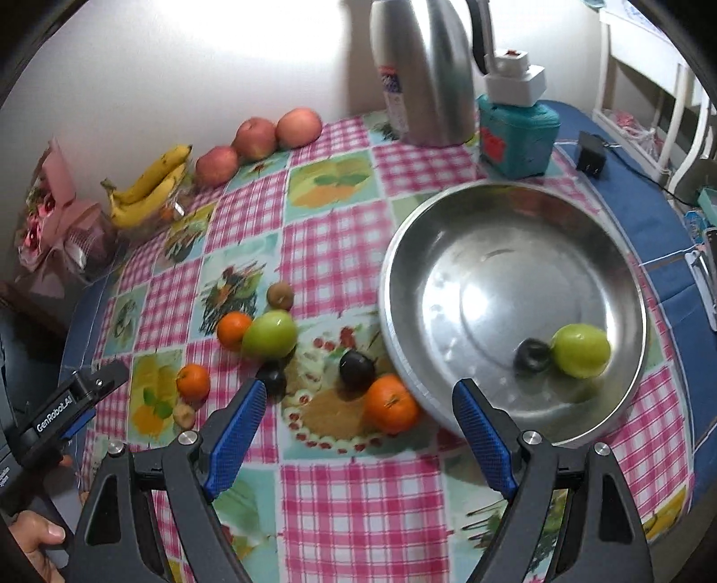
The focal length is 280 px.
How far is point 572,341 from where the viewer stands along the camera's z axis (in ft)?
0.474

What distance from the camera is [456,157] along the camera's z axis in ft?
0.963

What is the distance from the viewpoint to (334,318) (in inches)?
9.30

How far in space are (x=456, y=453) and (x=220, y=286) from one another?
29.1 centimetres

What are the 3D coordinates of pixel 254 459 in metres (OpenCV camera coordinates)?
(-0.087, 0.127, 0.196)

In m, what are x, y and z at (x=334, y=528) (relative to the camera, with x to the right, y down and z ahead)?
(-0.017, 0.161, 0.154)

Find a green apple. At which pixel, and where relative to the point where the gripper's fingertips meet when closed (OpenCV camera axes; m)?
[580, 351], offset (0.150, -0.008, 0.010)

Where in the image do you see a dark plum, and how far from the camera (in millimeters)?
(533, 355), 159 millimeters

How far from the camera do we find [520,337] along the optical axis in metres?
0.189

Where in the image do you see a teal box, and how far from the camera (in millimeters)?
(517, 134), 201 millimeters

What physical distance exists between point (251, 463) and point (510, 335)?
0.237 m

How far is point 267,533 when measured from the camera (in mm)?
158

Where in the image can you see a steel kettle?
(425, 68)

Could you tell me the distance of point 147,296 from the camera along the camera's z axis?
13.10 inches

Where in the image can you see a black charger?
(591, 156)

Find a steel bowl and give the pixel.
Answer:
[628, 288]

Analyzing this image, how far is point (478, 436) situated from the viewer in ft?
0.265

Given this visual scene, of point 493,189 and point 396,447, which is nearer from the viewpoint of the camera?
point 396,447

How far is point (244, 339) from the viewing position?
211 mm

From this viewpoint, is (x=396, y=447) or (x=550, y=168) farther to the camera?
(x=550, y=168)

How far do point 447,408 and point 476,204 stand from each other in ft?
0.604

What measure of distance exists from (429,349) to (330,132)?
15.33 inches

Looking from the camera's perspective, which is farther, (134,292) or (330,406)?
(134,292)
